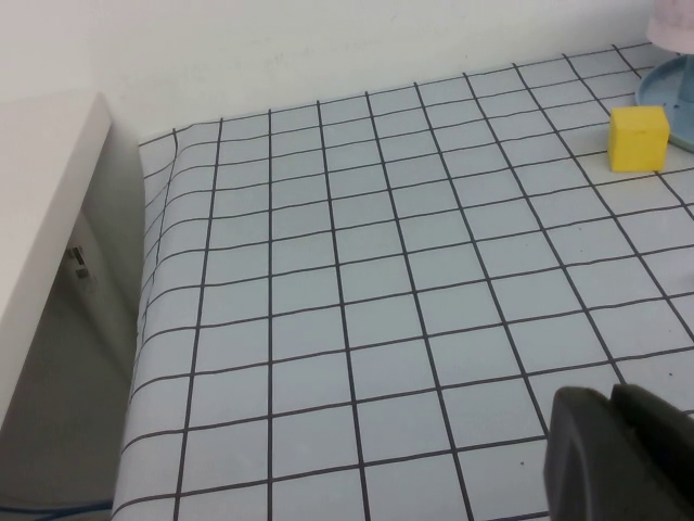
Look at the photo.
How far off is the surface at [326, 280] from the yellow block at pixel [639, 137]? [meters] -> Approximately 0.265 m.
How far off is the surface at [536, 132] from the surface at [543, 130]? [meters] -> Approximately 0.008 m.
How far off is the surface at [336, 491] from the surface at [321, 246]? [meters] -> Approximately 0.211 m.
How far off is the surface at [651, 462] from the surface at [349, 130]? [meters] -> Approximately 0.583 m.
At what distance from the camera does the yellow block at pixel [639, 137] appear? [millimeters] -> Approximately 513 mm.
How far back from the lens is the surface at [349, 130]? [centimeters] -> Approximately 65.0 cm.
